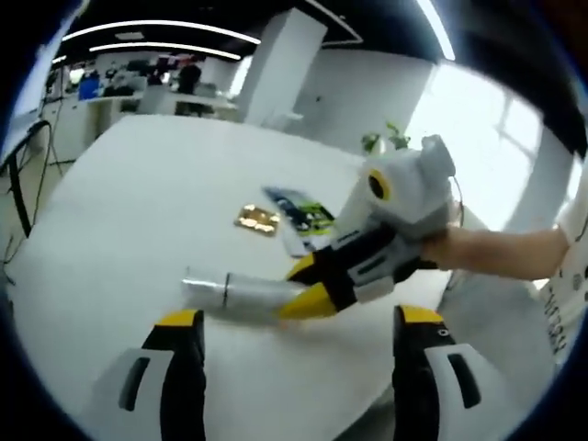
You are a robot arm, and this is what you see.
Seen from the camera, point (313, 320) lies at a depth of 0.191 meters.
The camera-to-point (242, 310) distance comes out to 0.169 meters.
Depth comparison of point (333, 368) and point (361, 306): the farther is point (361, 306).
